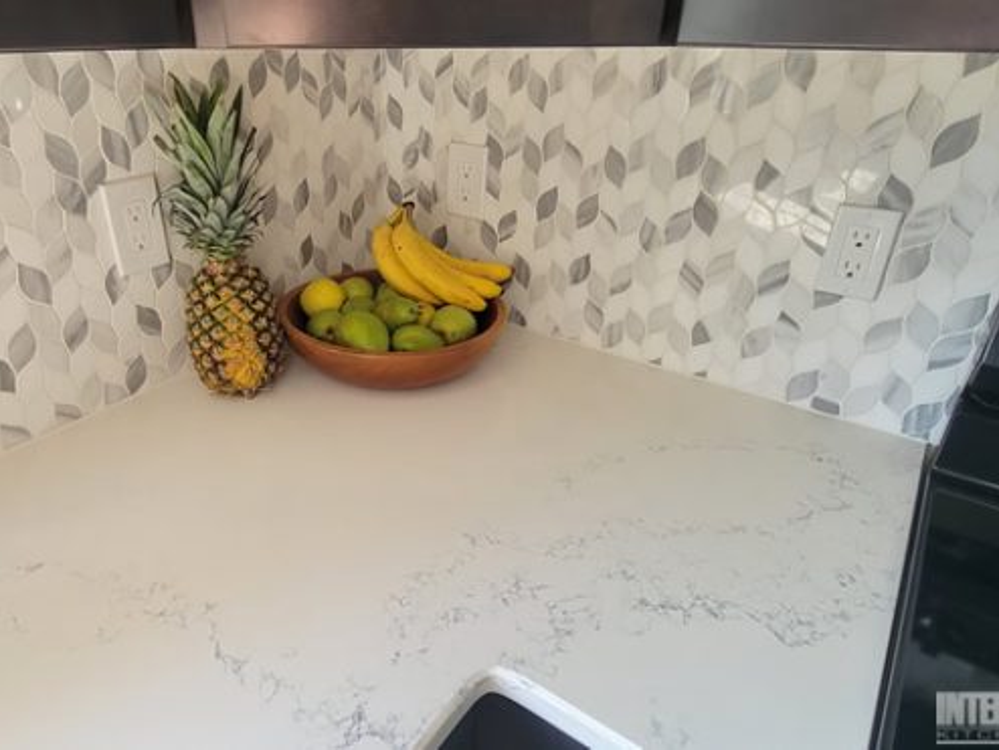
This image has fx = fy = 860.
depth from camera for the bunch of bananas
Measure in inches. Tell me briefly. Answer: Estimated at 43.5 inches.
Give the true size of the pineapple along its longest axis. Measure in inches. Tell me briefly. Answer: 13.5 inches end to end.
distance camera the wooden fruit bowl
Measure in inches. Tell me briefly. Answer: Somewhere near 39.3 inches.
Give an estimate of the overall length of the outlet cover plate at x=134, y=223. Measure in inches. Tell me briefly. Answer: My estimate is 4.1 inches.
